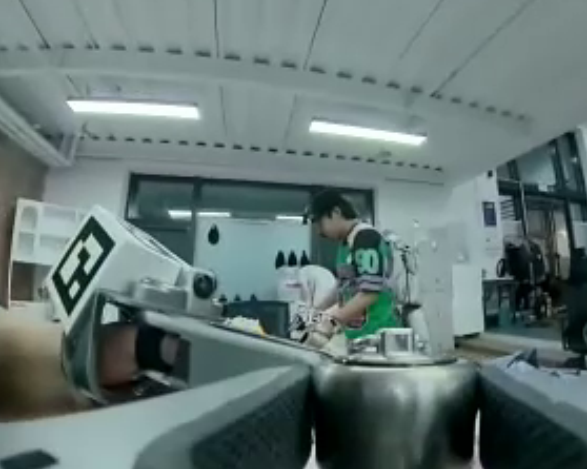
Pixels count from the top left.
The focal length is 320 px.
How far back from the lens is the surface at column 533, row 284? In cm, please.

419.7 cm.

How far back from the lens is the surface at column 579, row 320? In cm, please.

193.0 cm.

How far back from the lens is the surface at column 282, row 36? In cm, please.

217.7 cm.

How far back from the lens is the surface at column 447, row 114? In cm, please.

270.5 cm.

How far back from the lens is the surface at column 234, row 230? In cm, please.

451.8 cm.

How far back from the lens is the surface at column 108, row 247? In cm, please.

18.3 cm.

